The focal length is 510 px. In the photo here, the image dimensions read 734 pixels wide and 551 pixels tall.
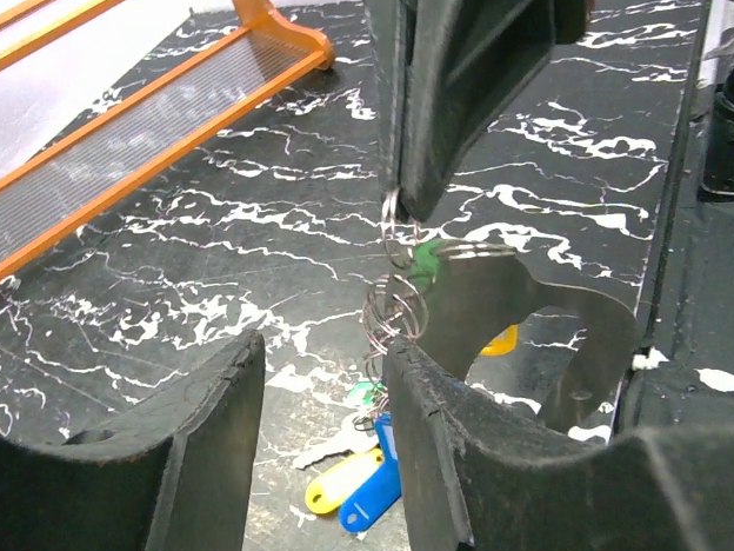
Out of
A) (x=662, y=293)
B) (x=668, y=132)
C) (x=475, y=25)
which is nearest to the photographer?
(x=475, y=25)

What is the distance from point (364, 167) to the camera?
1.468ft

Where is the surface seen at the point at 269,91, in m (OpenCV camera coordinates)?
(-0.103, -0.195, 0.533)

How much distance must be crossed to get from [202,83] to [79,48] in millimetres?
245

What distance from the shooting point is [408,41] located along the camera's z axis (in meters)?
0.138

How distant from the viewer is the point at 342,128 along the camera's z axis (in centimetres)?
49.4

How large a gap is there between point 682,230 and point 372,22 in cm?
28.0

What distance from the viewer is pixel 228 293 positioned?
38.7 cm

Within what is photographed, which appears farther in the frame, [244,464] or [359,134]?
[359,134]

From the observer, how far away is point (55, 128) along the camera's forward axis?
2.177 feet

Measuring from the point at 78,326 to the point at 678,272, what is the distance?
436mm

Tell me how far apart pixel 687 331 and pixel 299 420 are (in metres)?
0.225

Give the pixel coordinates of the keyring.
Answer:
(411,309)

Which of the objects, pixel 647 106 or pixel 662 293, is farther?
pixel 647 106

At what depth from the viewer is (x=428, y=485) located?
87 mm

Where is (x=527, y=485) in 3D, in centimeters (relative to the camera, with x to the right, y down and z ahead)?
(1.4, 1.9, 4.6)

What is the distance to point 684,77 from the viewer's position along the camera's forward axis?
0.424 m

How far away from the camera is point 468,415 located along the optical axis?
86 millimetres
